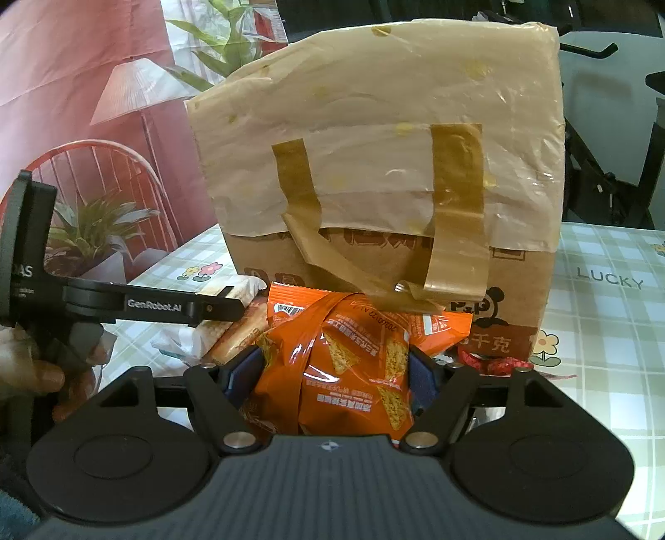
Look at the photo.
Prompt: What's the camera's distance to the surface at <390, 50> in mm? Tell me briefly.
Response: Estimated at 127 millimetres.

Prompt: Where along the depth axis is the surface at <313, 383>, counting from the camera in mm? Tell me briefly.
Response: Approximately 110 millimetres.

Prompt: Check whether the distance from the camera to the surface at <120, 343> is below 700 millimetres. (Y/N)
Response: Y

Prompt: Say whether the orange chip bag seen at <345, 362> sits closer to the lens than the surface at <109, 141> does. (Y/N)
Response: Y

